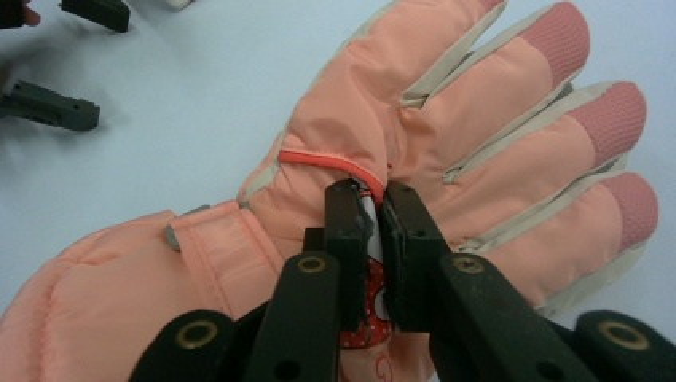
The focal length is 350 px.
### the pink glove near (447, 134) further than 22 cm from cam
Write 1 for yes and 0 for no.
0

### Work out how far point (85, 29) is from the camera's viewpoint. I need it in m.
0.267 m

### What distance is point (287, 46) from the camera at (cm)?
23.4 cm

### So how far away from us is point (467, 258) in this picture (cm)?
6.7 cm

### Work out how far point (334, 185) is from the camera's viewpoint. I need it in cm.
9.5 cm

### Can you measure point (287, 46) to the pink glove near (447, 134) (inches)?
6.8 in

